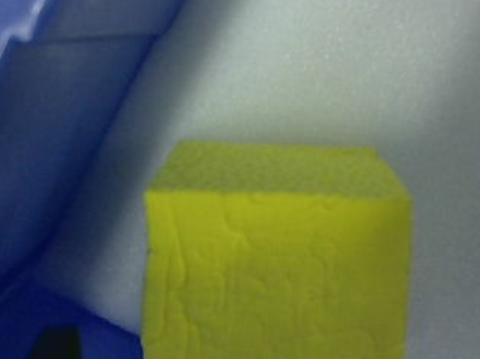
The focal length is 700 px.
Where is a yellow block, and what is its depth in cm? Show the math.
Pixel: (277, 305)
Edges: (146, 295), (407, 301)
Span in pixels = sqrt((407 - 146)^2 + (301 - 295)^2) = 261 px
Actual span ≈ 5.7 cm
Distance from the camera = focal length * actual span / span in pixels = 700 * 5.7 / 261 = 15.3 cm
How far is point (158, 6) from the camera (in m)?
0.183
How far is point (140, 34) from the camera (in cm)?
18.3
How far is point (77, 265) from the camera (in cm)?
22.0
